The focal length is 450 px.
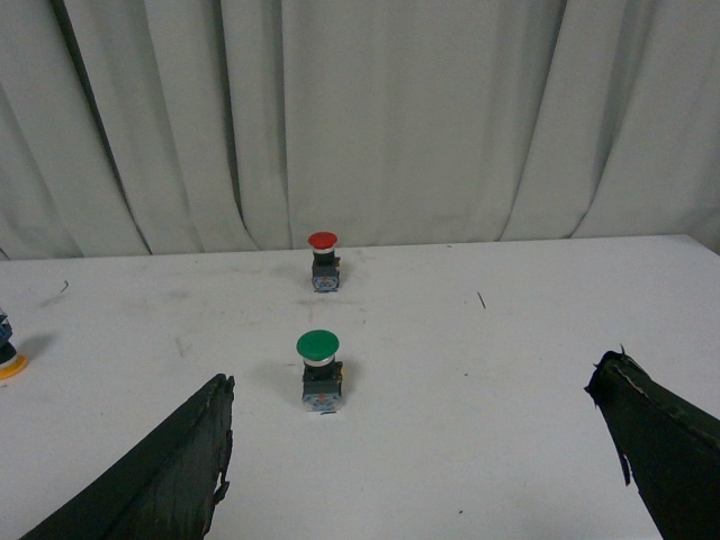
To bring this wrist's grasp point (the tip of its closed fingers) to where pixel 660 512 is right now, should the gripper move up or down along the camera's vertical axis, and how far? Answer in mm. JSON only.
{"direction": "down", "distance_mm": 22}

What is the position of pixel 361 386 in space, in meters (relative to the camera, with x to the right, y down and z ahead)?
(0.001, 0.114, 0.459)

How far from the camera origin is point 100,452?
1.305 feet

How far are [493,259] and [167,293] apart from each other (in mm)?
478

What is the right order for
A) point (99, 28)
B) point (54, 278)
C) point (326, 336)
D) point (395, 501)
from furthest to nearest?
point (54, 278) → point (99, 28) → point (326, 336) → point (395, 501)

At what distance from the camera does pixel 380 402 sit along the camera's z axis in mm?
440

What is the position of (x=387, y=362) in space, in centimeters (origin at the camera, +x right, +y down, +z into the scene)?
(2.9, 9.5, 48.8)

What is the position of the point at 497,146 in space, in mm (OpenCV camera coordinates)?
(191, -180, 623)

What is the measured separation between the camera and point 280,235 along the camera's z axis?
2.324 feet

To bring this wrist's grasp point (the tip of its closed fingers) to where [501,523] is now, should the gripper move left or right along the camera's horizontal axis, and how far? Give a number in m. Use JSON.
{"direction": "right", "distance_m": 0.097}

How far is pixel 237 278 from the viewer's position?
0.653m

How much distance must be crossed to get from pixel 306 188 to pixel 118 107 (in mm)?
262

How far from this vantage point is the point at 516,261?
2.203ft

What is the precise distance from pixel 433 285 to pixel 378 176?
175 millimetres

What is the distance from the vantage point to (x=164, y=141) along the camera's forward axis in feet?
1.991

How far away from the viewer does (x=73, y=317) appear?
582mm

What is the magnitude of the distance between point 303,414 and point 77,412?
8.93 inches

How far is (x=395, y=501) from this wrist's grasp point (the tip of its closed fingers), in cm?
29.5

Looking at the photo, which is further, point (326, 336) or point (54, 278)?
point (54, 278)

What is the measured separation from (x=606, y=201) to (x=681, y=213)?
136 millimetres

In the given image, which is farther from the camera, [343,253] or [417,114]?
[343,253]

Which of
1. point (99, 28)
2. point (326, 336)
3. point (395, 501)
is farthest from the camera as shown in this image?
point (99, 28)

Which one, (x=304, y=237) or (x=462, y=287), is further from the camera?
(x=304, y=237)

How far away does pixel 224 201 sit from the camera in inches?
25.83

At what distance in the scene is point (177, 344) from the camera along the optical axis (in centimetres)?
52.7

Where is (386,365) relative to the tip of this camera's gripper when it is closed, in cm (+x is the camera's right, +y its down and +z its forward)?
(2.0, 7.5, 38.6)

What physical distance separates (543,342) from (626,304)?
14.9cm
